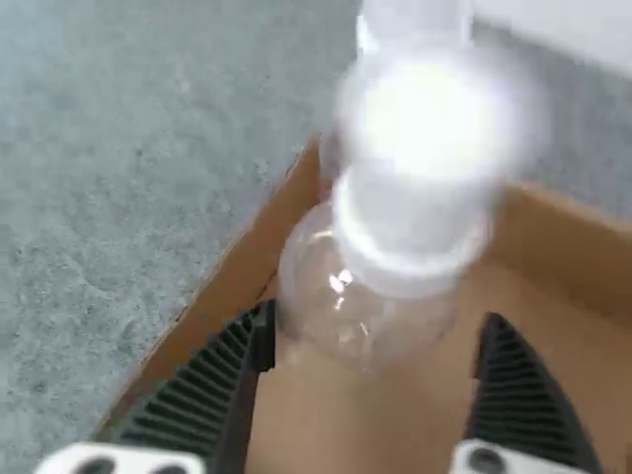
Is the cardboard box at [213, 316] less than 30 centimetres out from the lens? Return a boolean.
True
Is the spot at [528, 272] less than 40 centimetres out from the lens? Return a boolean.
True
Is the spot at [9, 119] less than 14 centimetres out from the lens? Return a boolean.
False
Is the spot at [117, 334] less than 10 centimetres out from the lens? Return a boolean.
False
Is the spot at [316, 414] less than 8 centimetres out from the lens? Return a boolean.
False
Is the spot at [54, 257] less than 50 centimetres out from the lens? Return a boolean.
True
